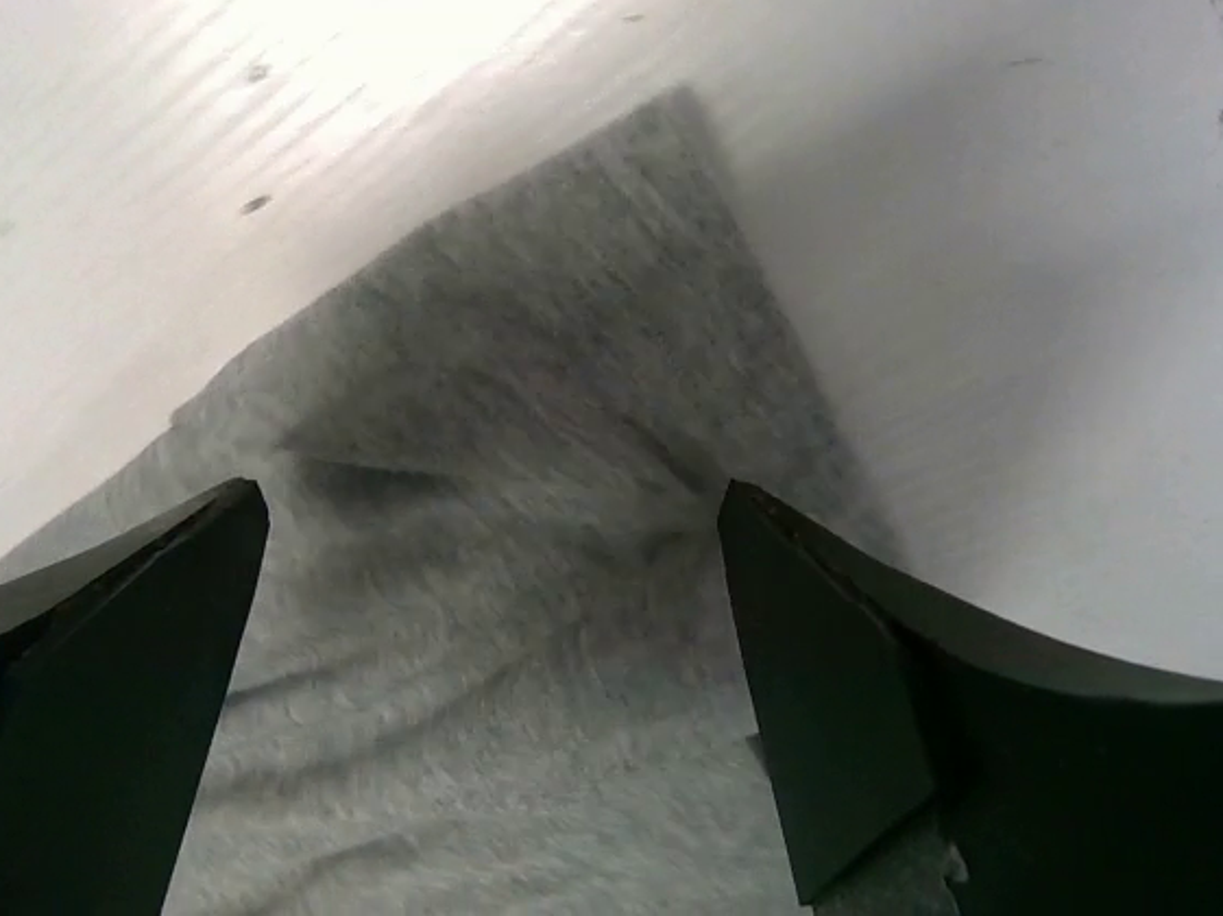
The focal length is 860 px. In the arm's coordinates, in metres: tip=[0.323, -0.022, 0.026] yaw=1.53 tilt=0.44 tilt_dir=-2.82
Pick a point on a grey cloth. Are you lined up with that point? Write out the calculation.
Grey cloth: pixel (487, 714)
Where the gripper would land: (504, 467)
Error right in the image ~ -0.004 m
Error up in the image ~ -0.065 m
Image right, in the arm's axes = (cos(yaw), sin(yaw)) = (cos(1.53), sin(1.53)) = (0.041, 0.999)
Image up, in the arm's axes = (-sin(yaw), cos(yaw)) = (-0.999, 0.041)
Move = error right * image right + error up * image up = -0.004 * (0.041, 0.999) + (-0.065) * (-0.999, 0.041) = (0.065, -0.007) m
New position = tip + move = (0.323, -0.022) + (0.065, -0.007) = (0.388, -0.029) m
Distance to move = sqrt(0.065**2 + (-0.007)**2) = 0.065 m
Lined up (within 0.02 m)? 0.065 >= 0.02, so no
